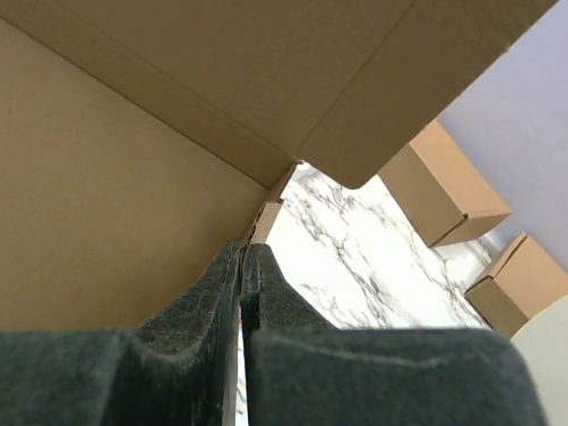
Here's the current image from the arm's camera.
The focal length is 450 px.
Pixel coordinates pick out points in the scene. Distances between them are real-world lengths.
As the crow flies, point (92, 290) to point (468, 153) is 0.468 meters.
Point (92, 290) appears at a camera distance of 0.191 meters.
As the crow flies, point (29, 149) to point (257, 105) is 0.106 meters.
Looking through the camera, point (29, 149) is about 0.192 meters away.
